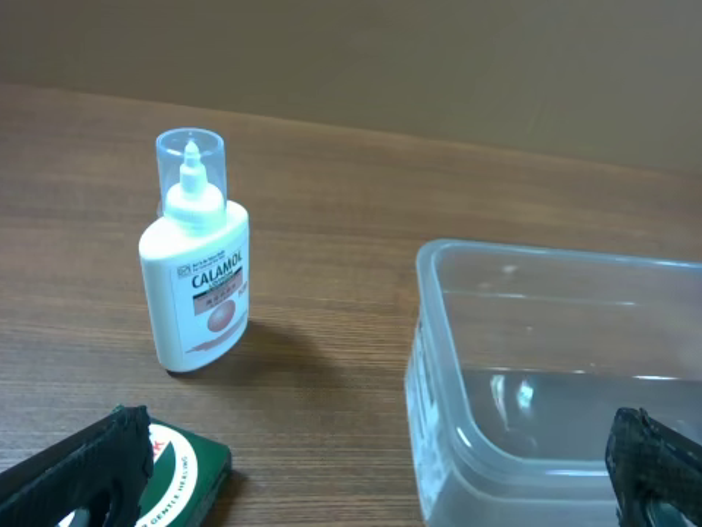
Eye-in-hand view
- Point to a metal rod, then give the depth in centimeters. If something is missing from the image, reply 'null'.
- null
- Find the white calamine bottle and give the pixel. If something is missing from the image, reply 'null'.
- (196,264)
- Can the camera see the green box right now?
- yes
